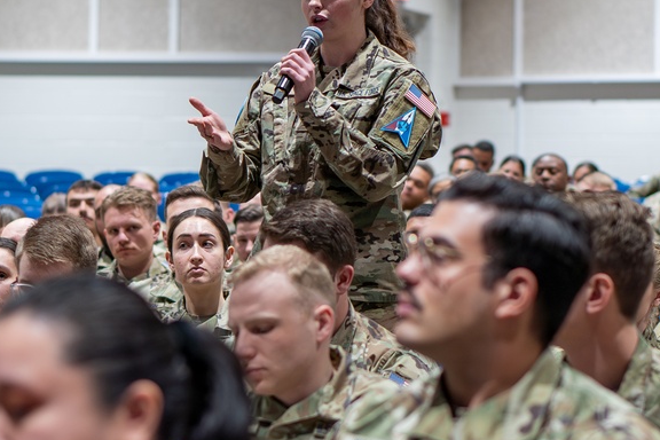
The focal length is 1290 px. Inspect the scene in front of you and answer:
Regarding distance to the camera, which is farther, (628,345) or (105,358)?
(628,345)

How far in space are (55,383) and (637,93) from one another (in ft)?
38.4

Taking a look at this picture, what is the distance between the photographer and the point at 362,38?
3.43m

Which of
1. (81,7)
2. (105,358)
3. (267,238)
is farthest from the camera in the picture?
(81,7)

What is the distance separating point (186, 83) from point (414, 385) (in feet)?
31.0

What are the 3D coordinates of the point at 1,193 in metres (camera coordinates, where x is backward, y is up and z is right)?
(-8.89, 0.19, -2.27)

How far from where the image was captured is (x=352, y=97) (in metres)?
3.35

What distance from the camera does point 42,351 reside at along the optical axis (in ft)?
4.49

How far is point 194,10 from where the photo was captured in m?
11.2

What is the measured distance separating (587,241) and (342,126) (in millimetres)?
1325

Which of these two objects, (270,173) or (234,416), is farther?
(270,173)

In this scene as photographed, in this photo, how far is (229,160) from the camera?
11.1 feet

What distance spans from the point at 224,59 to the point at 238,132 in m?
7.70

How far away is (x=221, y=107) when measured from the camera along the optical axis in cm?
1125

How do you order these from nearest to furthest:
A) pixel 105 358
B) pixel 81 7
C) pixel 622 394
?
pixel 105 358 < pixel 622 394 < pixel 81 7

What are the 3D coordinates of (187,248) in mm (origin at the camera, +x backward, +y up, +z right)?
(-4156, -90, -459)

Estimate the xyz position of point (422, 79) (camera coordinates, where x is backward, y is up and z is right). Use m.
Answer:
(-3.39, 0.37, 0.24)

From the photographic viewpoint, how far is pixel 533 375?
1.81 metres

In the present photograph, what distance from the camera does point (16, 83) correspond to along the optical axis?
11.4 m

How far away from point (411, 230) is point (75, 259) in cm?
133

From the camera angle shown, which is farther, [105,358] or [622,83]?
[622,83]

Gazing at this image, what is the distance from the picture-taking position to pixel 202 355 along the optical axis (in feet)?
4.78

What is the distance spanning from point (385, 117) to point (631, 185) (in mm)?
9368
